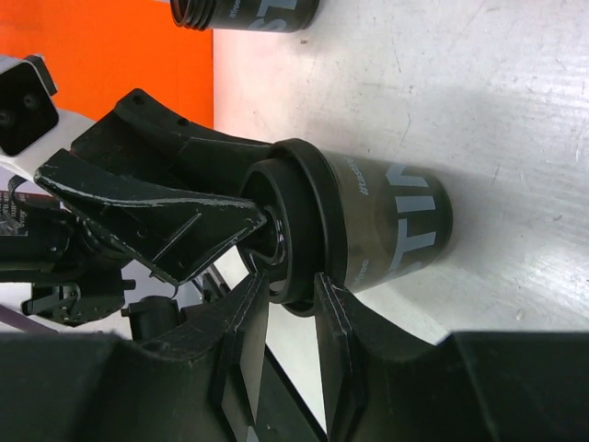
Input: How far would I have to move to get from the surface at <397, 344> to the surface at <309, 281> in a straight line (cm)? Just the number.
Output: 9
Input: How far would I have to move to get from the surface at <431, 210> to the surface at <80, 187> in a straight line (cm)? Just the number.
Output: 18
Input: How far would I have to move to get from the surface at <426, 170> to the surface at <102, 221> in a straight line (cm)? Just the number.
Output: 19
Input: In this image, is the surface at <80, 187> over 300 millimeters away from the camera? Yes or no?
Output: no
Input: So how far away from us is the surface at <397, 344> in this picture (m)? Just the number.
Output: 0.07
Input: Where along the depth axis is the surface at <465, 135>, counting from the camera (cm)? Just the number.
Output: 20
